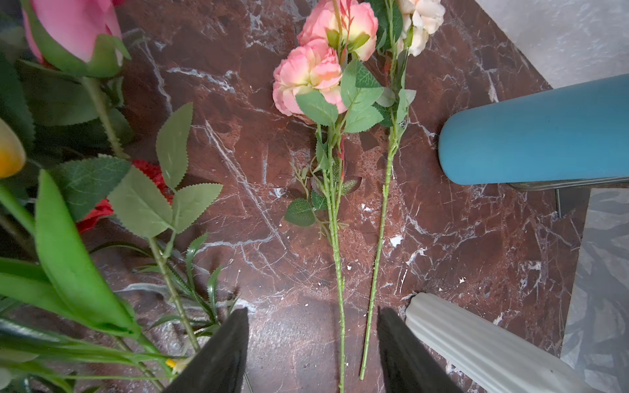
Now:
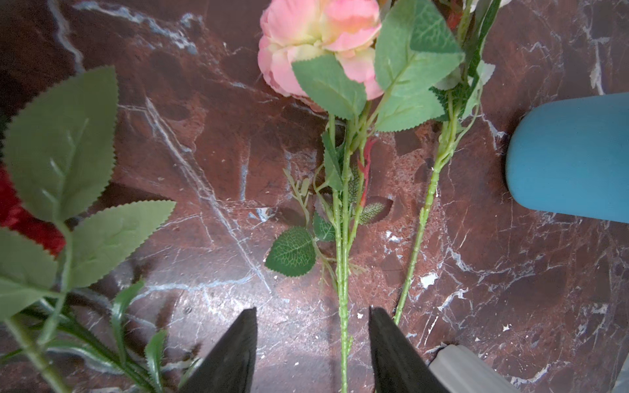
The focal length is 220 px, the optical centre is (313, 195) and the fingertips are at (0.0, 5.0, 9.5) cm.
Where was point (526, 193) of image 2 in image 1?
[456, 174]
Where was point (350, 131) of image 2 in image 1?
[330, 133]
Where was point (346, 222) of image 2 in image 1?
[333, 195]
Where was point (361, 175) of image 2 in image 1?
[339, 160]
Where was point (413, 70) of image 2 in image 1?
[361, 96]
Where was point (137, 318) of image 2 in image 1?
[197, 266]
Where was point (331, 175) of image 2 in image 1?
[321, 160]
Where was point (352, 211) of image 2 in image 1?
[336, 187]
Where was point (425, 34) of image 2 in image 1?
[362, 80]
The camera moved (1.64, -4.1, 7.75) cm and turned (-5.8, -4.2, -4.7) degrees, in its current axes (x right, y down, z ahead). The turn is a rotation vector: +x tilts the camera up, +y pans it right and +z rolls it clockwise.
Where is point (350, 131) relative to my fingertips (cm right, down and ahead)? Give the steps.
Same point in image 1: (330, 133)
Lens distortion: small, but non-square pixels can throw off triangulation
Depth by eye: about 13.2 cm
Right of the camera: about 2.2 cm
Down from the camera: about -3.6 cm
Offset = (right, down, depth) - fingertips = (2.2, -3.6, 13.2) - (0.0, 5.0, 9.5) = (2.2, -8.6, 3.7) cm
Is that point where the fingertips would close? no
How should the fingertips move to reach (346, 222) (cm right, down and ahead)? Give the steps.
Same point in image 1: (333, 195)
Lens distortion: small
Without the rotation = (333, 195) rotated by (5.8, 4.2, 4.7) degrees = (350, 175)
Shift in y = 175 - 222 = -47 px
Pixels from centre = 175 - 195 = -20 px
Depth = (focal length * move down - pixels from centre * move ahead) / shift = (220 * (-4.1) - (-20) * 7.75) / (-47) = (-902 - (-155)) / (-47) = -747 / (-47) = 15.9 cm
Right of the camera = (x - centre x) * depth / focal length = (346 - 313) * 15.9 / 220 = 2.4 cm
Down from the camera = (y - centre y) * depth / focal length = (222 - 195) * 15.9 / 220 = 2.0 cm
Offset = (right, down, depth) - fingertips = (2.4, 2.0, 15.9) - (0.0, 5.0, 9.5) = (2.4, -3.0, 6.4) cm
Is that point where the fingertips would close? no
